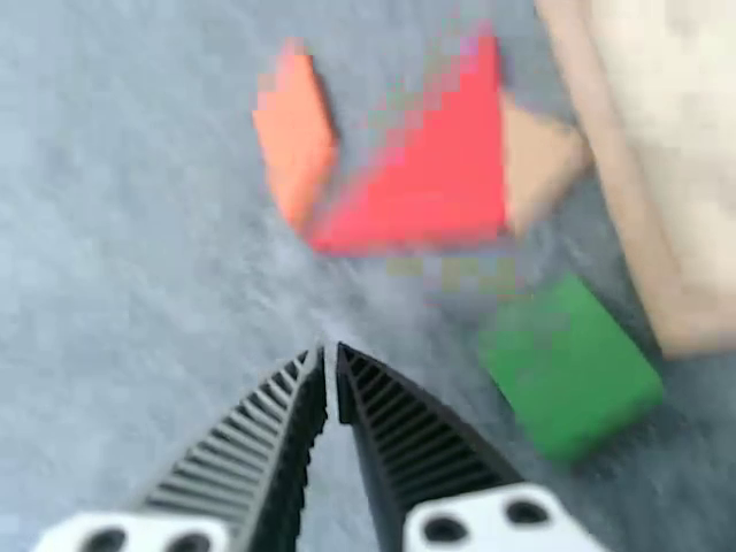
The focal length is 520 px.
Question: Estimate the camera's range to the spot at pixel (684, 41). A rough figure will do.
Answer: 6 inches

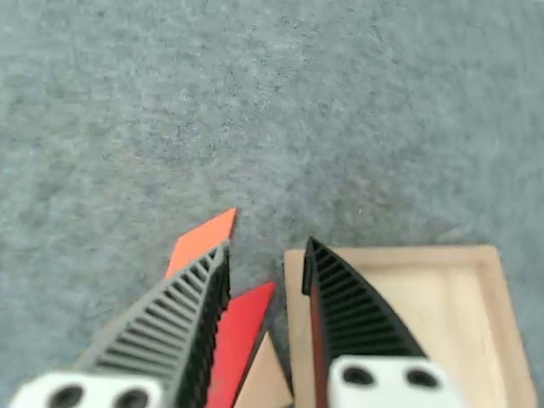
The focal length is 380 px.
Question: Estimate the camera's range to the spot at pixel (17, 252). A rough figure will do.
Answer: 7 inches

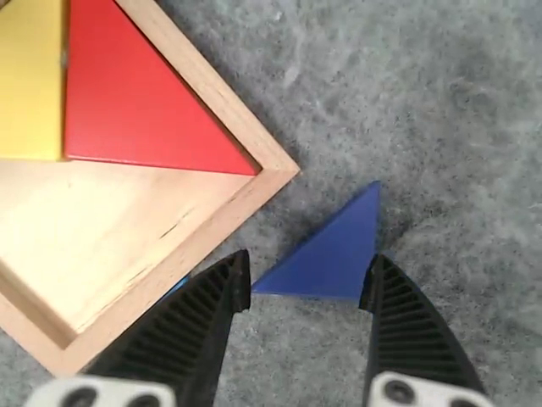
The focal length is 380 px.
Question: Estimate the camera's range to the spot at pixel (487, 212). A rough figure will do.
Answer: 6 inches

